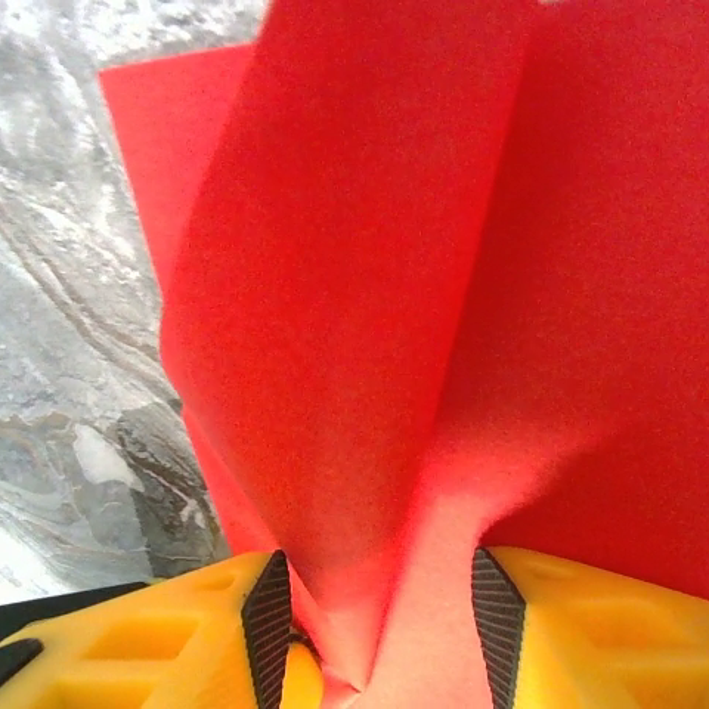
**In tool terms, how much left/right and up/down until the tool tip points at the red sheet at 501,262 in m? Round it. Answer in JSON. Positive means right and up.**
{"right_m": 0.01, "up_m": 0.05}

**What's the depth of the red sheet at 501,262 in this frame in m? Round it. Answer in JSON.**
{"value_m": 0.07}

